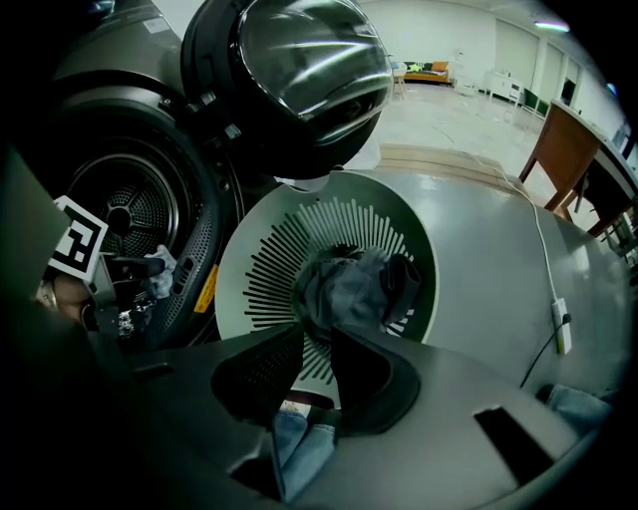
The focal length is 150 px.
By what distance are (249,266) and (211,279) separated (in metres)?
0.081

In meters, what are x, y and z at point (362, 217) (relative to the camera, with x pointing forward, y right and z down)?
(0.309, 0.091, -0.073)

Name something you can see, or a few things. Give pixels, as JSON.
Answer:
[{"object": "wooden table", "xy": [568, 150]}]

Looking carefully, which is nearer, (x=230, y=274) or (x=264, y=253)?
(x=230, y=274)

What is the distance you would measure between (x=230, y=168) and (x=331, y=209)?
0.733 ft

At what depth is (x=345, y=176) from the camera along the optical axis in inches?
9.63

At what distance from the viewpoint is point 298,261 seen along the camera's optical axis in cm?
44.8

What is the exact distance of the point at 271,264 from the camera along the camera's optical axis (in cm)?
36.1

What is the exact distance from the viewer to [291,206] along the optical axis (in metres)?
0.319

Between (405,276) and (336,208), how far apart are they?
208mm

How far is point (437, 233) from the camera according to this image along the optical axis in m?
0.401

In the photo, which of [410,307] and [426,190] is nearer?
[410,307]

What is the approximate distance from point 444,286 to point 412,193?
0.362 m

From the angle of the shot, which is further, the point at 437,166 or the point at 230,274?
the point at 437,166

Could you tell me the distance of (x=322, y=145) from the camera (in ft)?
0.878

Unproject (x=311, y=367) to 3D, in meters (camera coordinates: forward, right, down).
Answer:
(0.225, -0.014, 0.202)

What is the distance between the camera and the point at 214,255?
25.6 cm

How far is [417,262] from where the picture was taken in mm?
185
